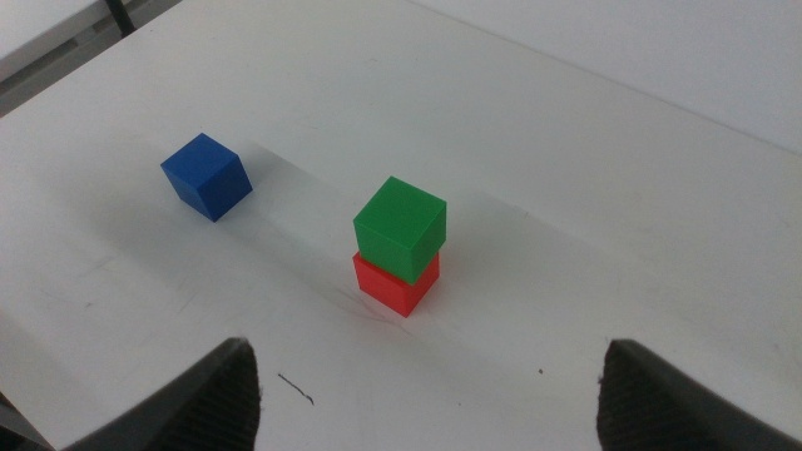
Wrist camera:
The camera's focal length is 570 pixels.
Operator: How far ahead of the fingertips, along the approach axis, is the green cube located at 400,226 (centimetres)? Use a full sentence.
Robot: Depth-wise, along the approach, the green cube located at 400,226 lies in front of the fingers by 28 cm.
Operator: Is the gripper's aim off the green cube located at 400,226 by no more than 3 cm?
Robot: nope
